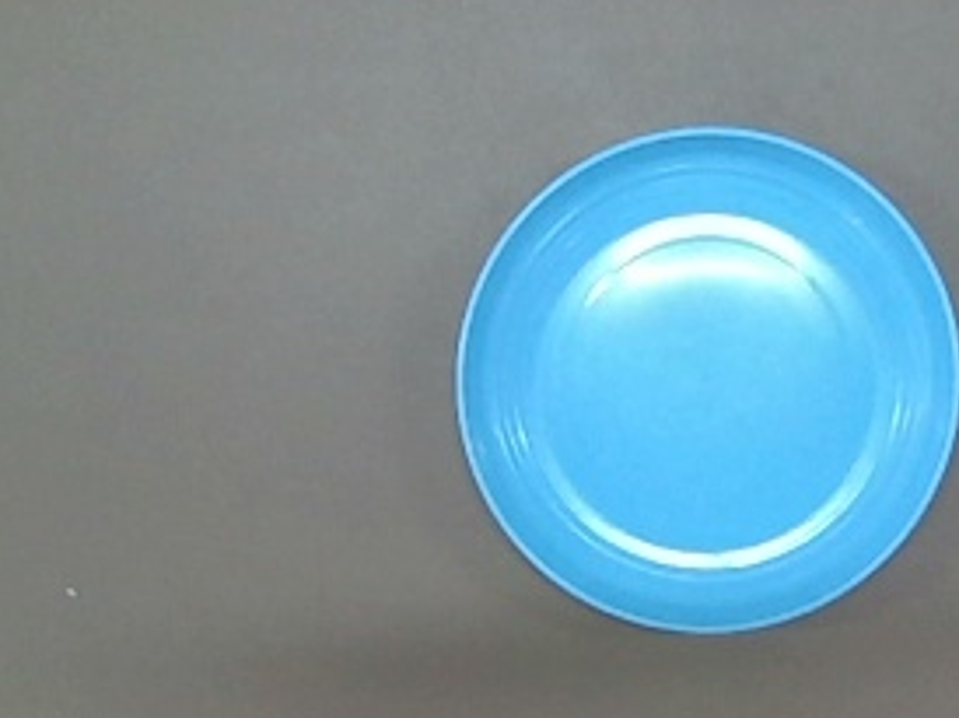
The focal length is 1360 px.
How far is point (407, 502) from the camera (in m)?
0.56
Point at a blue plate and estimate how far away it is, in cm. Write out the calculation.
Position in the image: (708, 355)
Edges: (710, 131), (710, 632)
Size in the image = 632 − 131 = 501 px
Actual size ≈ 19.7 cm
Depth = focal length × actual size / size in the image = 1360 × 19.7 / 501 = 53.5 cm
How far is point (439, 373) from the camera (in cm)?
55.7
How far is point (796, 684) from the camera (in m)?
0.58
